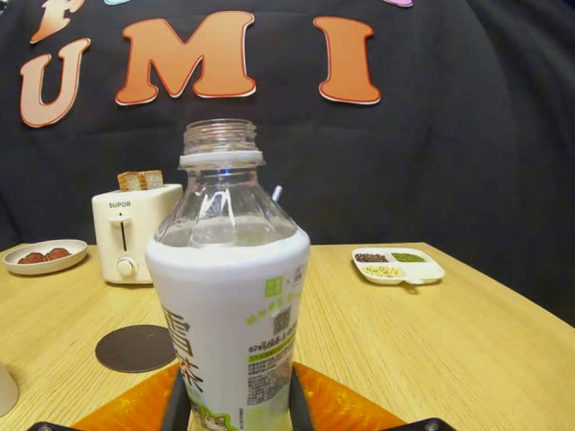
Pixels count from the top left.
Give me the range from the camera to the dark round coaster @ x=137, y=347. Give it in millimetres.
Roughly 222 mm.
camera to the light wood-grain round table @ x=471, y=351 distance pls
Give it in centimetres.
The depth is 23.3 cm.
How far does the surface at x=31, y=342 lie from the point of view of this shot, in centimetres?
The depth is 19.2 cm.
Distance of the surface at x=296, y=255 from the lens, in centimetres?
8.9 cm from the camera.
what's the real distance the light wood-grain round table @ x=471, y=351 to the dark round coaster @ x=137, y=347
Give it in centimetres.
~32.5 cm
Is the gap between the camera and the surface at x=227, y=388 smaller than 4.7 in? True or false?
True
